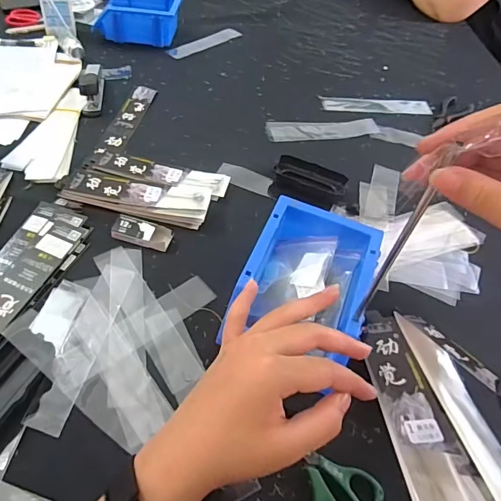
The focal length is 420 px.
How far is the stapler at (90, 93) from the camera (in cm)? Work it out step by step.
Opposite edges: (90, 63), (90, 117)
Physical size ~ 9.7 cm
Size in pixels = 117 - 63 = 54 px
Depth = focal length * physical size / size in pixels = 420 * 9.7 / 54 = 75.4 cm
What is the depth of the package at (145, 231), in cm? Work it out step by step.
Opposite edges: (112, 226), (171, 242)
Physical size ~ 8.2 cm
Size in pixels = sqrt((171 - 112)**2 + (242 - 226)**2) = 61 px
Depth = focal length * physical size / size in pixels = 420 * 8.2 / 61 = 56.5 cm
